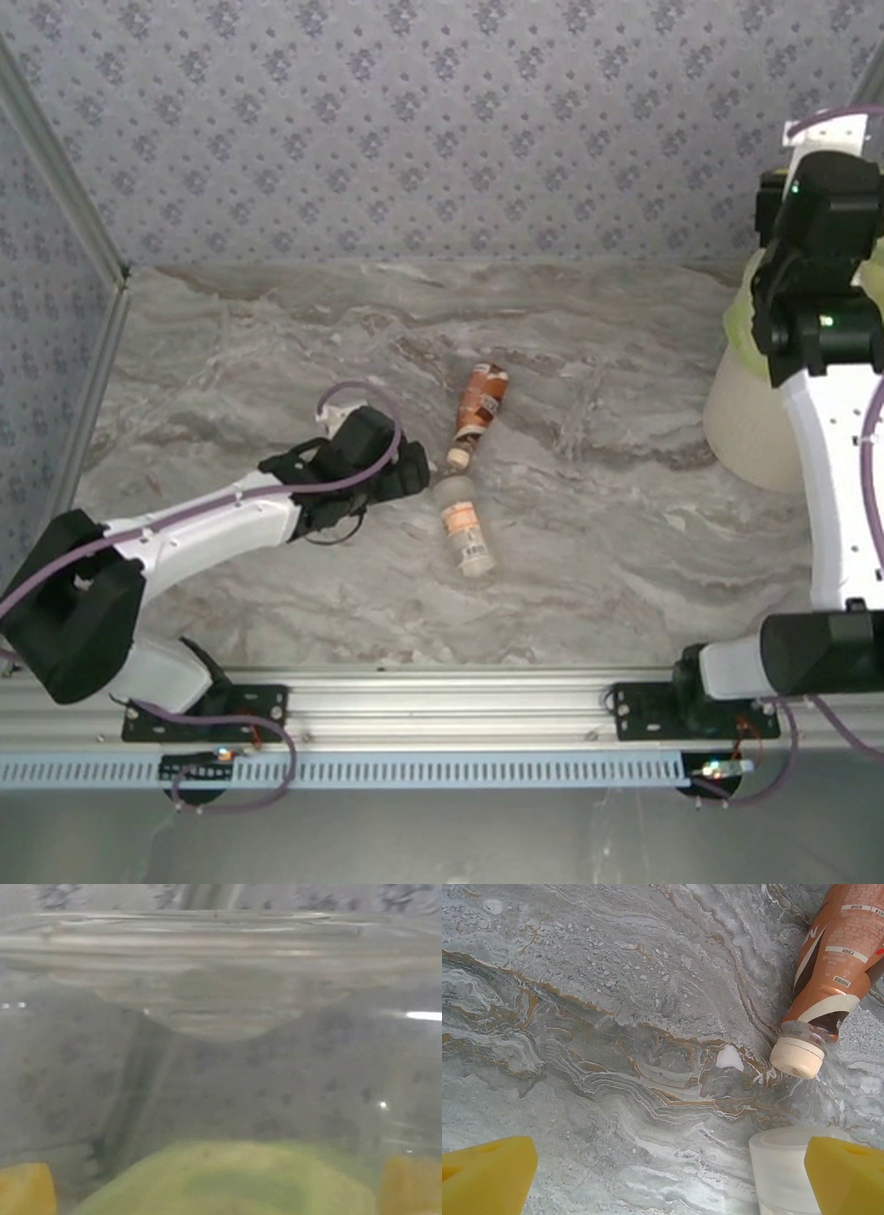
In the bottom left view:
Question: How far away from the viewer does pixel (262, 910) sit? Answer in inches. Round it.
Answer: Close to 17 in.

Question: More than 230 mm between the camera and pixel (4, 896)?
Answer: Yes.

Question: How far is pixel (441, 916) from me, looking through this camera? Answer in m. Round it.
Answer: About 0.30 m from the camera.

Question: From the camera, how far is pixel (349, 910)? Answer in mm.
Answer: Depth: 361 mm.

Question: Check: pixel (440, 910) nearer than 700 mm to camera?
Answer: Yes.

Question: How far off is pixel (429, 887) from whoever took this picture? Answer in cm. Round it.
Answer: About 31 cm from the camera.

